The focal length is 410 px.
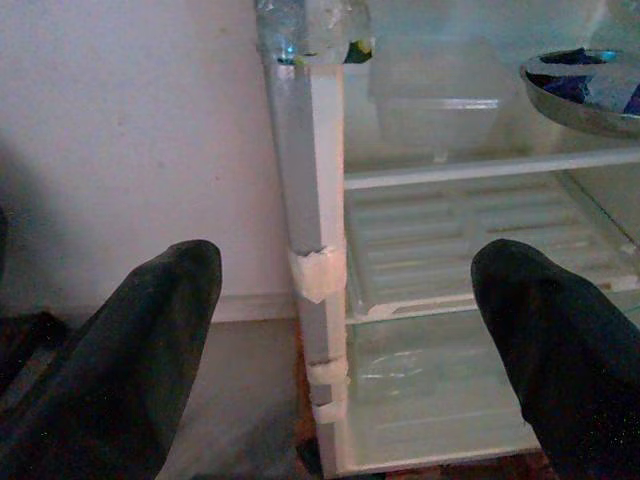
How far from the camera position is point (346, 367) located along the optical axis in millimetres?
345

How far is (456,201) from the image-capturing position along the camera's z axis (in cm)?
49.0

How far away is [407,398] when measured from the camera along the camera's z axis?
1.858 ft

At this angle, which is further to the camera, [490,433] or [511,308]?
[490,433]

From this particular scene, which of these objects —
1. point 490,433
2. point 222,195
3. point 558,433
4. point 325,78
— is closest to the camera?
point 558,433

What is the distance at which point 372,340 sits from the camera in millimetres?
559

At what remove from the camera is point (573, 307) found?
0.067 m

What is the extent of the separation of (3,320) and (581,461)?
1110mm

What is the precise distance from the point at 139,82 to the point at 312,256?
47.2cm

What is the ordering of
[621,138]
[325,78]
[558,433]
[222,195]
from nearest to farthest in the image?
[558,433], [325,78], [621,138], [222,195]

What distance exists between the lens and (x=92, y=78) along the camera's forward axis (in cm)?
55.4

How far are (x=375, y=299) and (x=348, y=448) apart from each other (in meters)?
0.205

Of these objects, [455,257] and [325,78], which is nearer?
[325,78]

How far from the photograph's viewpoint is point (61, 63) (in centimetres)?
53.9

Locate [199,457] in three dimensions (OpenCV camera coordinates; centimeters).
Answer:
(-23.4, 40.5, 76.0)

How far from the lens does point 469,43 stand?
17.46 inches

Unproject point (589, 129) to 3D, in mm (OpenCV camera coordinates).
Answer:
(214, -91, 324)

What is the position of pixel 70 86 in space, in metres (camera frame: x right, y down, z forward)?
(-0.353, -0.218, 0.560)

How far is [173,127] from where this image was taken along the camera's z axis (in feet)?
1.998

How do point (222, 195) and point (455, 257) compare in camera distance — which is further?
point (222, 195)

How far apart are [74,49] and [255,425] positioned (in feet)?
2.275

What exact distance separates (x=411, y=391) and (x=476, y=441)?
0.101 meters

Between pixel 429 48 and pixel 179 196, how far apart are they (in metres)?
0.465
